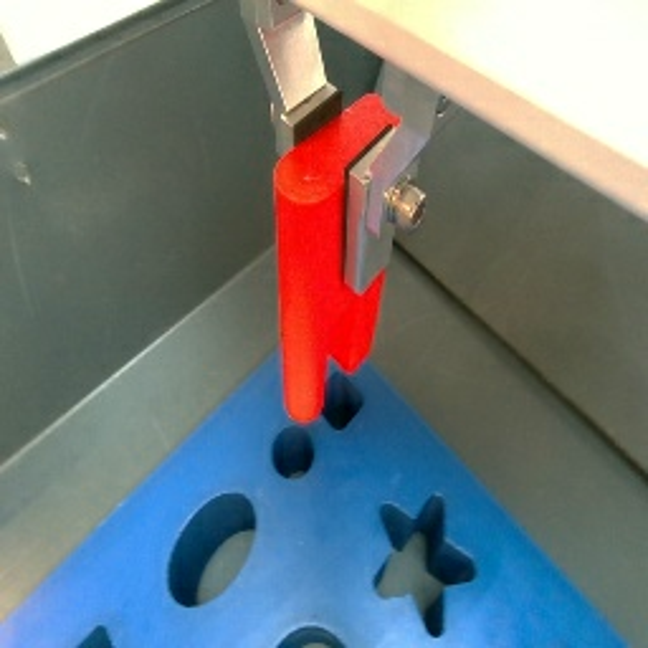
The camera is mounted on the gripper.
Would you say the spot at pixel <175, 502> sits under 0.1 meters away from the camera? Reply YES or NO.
NO.
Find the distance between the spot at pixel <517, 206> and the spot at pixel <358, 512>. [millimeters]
Roughly 196 millimeters.
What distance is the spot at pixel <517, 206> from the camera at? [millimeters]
Roughly 274 millimeters.
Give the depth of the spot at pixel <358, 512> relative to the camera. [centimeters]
Roughly 19.0 centimeters.
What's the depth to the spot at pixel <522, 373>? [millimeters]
Roughly 277 millimeters.
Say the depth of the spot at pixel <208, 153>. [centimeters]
Roughly 28.2 centimeters.
